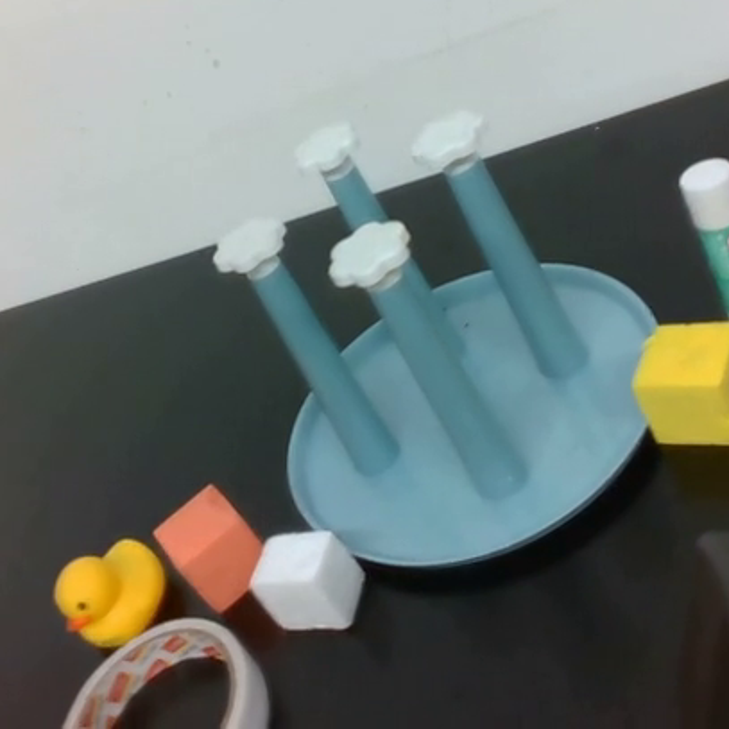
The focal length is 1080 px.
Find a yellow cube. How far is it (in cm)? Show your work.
Pixel: (697, 378)
Opposite edges: (695, 325), (695, 443)
Size in pixels = 443 − 325 = 118 px
Actual size ≈ 4.2 cm
Depth = focal length × actual size ÷ size in pixels = 1080 × 4.2 ÷ 118 = 38.4 cm
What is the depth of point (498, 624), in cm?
37.5
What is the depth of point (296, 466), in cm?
47.9
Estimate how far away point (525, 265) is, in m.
0.431
